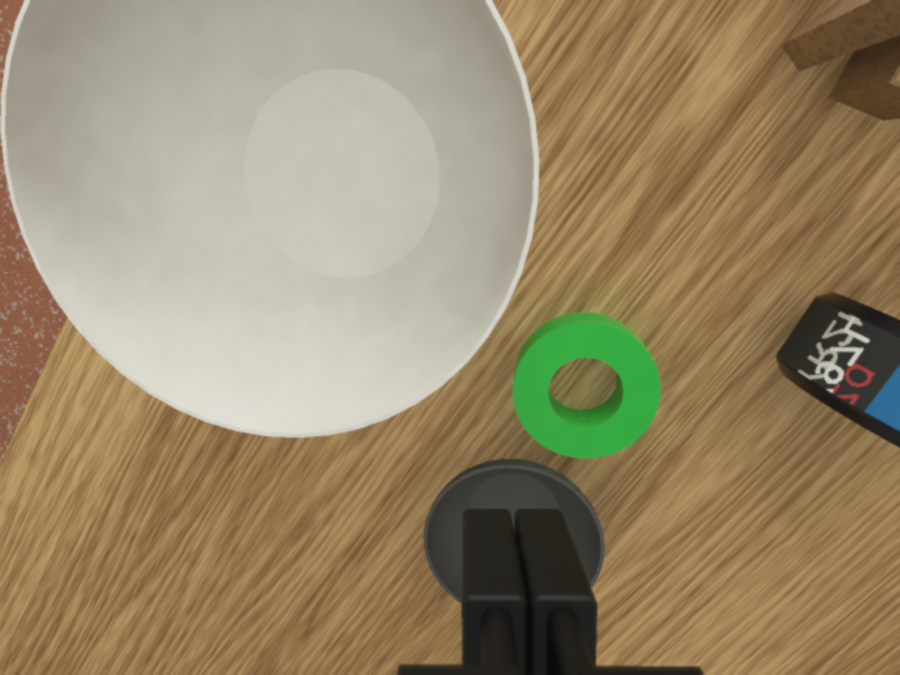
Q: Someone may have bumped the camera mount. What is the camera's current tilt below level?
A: 72°
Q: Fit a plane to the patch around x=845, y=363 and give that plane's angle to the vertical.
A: 30°
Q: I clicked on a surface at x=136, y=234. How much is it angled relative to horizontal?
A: 69°
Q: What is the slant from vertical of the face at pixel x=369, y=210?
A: 90°
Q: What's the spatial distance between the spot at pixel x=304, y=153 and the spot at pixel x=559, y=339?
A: 5 in
